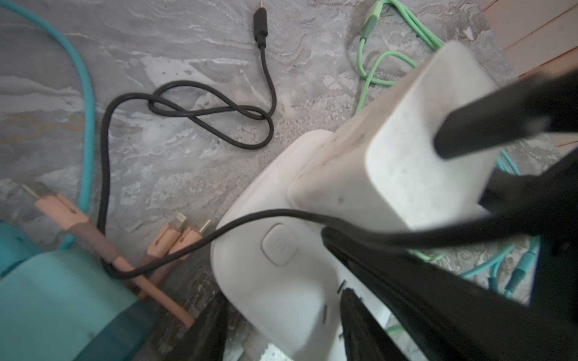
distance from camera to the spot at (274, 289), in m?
0.086 meters

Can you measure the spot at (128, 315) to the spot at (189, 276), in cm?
3.1 centimeters

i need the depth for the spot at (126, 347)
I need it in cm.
6.7 centimeters

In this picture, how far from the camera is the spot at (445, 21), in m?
0.246 meters

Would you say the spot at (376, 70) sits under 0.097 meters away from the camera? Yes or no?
no

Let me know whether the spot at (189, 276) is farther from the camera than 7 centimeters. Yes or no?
yes

